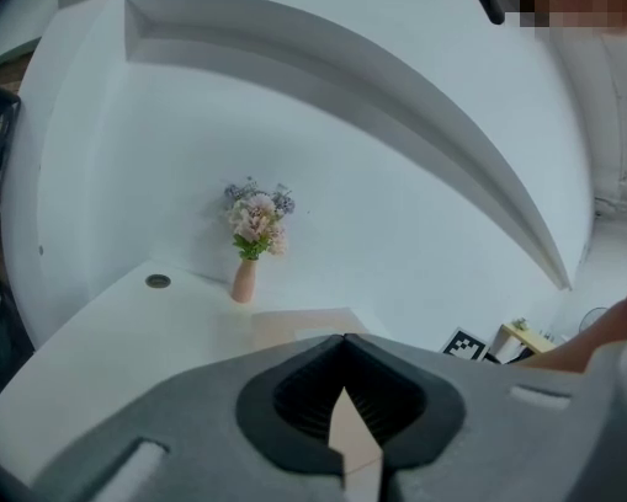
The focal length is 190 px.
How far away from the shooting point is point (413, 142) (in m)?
0.511

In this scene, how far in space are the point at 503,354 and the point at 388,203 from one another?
2245 mm

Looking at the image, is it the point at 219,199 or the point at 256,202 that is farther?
the point at 219,199

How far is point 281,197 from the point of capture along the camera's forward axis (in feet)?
1.489

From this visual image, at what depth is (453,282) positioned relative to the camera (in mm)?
731

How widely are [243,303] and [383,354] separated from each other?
0.515 metres

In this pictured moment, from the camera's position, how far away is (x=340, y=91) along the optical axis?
1.453ft

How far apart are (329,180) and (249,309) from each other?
0.436 meters

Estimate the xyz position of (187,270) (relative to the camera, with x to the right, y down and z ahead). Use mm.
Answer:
(-399, 61, 549)

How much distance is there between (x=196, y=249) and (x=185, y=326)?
247mm

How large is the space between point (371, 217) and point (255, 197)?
35.9cm

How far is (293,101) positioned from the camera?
0.442 meters

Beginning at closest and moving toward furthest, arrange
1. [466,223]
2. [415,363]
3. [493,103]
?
1. [415,363]
2. [493,103]
3. [466,223]

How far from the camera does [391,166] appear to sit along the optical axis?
1.743ft

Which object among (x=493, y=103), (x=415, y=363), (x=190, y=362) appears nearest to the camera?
(x=415, y=363)

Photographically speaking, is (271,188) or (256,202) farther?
(271,188)

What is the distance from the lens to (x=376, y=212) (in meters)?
0.573

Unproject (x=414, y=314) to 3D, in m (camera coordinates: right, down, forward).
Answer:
(0.454, 0.297, 0.748)

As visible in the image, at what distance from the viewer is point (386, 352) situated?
8.0 centimetres

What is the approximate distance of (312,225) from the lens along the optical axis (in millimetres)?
563

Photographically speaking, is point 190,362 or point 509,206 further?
point 509,206

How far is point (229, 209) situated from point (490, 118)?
823 millimetres

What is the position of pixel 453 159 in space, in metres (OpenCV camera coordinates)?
(0.525, -0.357, 0.543)
